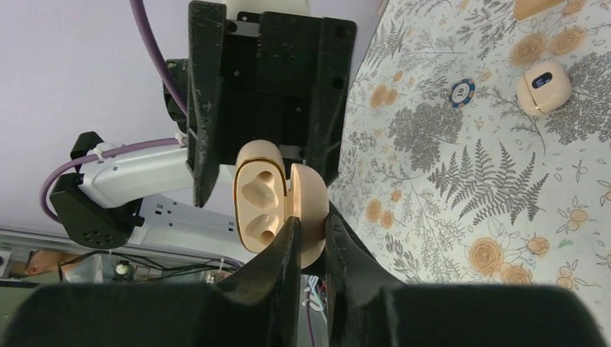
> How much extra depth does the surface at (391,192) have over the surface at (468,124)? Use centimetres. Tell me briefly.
About 10.1 cm further away.
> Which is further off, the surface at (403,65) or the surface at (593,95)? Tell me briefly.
The surface at (403,65), I'd say.
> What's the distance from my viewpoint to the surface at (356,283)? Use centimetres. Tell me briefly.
Roughly 7.4 cm.
